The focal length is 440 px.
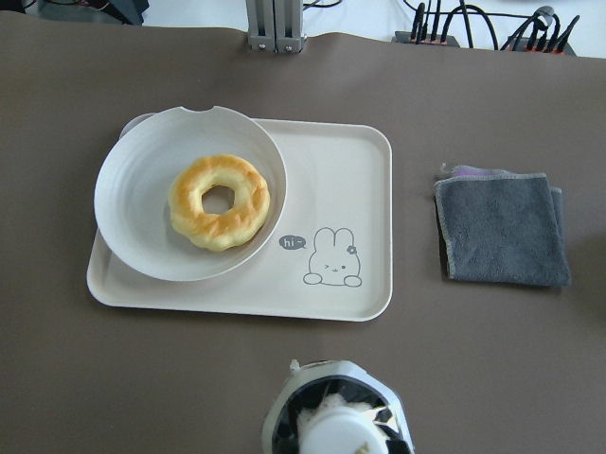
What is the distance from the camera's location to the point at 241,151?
0.49 meters

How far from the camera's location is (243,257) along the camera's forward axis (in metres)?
0.44

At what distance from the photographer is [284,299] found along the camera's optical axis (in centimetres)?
44.3

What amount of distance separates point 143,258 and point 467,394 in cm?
34.4

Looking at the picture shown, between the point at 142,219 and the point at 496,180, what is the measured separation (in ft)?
1.27

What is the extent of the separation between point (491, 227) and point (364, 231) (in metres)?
0.14

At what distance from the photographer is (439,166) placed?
49.7 cm

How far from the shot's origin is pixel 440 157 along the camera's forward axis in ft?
1.64

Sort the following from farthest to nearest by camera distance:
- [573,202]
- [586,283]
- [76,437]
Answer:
[573,202] > [586,283] > [76,437]

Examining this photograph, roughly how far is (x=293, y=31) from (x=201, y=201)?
232 millimetres

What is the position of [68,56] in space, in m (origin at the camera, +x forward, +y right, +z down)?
(0.545, -0.294, -0.212)

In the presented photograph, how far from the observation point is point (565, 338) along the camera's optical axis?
1.423 ft

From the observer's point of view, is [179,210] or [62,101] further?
[62,101]

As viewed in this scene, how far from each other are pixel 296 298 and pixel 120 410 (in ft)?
0.64

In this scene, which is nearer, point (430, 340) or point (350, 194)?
point (430, 340)

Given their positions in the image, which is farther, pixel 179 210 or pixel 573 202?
pixel 573 202

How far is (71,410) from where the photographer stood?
407 millimetres

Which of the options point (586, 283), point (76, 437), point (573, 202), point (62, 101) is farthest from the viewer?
point (62, 101)

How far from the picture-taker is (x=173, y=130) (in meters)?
0.49

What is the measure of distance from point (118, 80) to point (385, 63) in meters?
0.33

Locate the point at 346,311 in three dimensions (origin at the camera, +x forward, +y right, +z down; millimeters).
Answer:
(439, 42, 86)

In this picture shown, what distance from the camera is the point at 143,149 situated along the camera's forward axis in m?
0.49

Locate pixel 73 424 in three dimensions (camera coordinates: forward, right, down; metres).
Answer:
(0.403, -0.213, 0.184)
